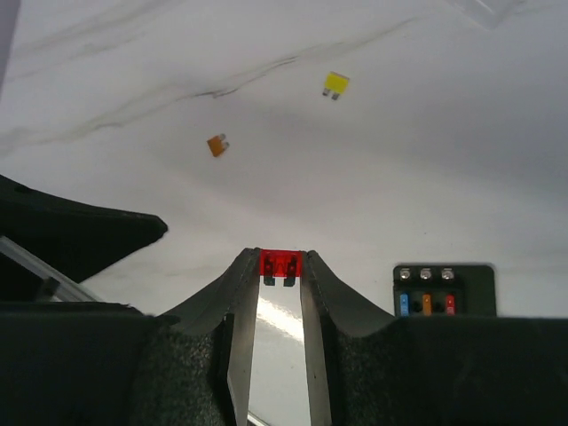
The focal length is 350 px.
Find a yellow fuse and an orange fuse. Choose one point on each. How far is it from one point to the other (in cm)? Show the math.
Yellow fuse: at (335, 82), depth ≈ 30.1 cm
Orange fuse: at (217, 144), depth ≈ 35.1 cm
Difference in the image plane ≈ 12.0 cm
Depth difference = 35.1 - 30.1 = 5.0 cm
Distance = √(difference in the image plane² + depth difference²) = √(12.0² + 5.0²) = 13.0 cm
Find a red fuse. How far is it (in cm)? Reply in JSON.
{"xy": [279, 264], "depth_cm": 14.3}
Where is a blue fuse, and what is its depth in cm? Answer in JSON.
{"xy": [403, 296], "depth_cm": 25.2}
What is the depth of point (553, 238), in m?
0.237
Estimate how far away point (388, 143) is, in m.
0.283
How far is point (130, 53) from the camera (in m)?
0.404
